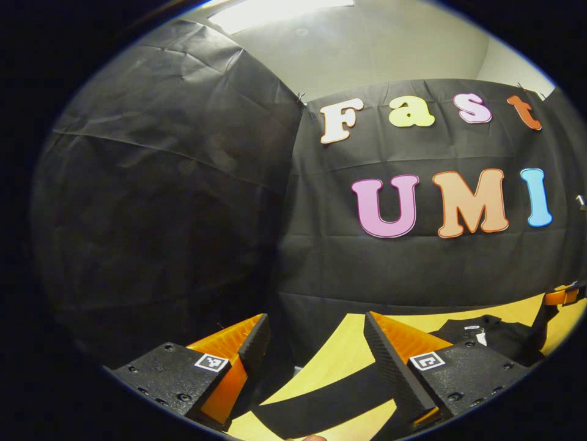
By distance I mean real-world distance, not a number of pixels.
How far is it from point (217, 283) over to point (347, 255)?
58.8 cm.
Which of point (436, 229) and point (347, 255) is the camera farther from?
Point (347, 255).
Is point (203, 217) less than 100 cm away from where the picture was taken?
Yes.
